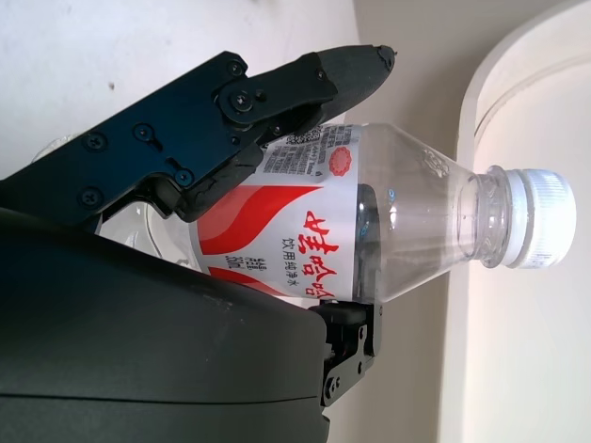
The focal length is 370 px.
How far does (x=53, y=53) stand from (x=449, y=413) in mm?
673

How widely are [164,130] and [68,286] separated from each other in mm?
38

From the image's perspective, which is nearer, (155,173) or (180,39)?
(155,173)

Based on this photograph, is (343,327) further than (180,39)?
No

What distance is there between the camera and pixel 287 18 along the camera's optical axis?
482mm

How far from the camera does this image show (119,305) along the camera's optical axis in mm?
54

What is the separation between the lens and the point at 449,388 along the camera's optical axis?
0.598 meters

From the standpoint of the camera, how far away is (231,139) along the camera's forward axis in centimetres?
8.2

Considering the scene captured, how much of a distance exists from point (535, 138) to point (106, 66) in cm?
86.8

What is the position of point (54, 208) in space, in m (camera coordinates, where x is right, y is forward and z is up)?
(-0.042, 0.065, 0.002)

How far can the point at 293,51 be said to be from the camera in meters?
0.506

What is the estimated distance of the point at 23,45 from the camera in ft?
0.632

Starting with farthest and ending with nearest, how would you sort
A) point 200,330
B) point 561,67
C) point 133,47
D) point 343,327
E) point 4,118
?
point 561,67, point 133,47, point 4,118, point 343,327, point 200,330

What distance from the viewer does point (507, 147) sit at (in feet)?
2.723

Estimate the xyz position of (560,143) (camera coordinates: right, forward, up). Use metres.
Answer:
(0.566, 0.774, 0.167)

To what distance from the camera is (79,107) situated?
0.729ft

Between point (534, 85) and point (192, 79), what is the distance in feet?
3.272

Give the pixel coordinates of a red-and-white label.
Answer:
(285,244)
